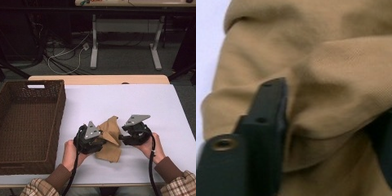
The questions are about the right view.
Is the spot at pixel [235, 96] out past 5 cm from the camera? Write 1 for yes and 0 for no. 1
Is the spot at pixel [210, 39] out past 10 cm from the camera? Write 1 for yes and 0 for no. 1
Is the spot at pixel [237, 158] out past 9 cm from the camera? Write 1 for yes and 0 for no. 0
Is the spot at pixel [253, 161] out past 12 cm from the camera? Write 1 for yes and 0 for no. 0
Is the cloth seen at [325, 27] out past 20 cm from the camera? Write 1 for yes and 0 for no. 0
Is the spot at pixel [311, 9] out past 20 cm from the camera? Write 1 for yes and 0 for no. 0
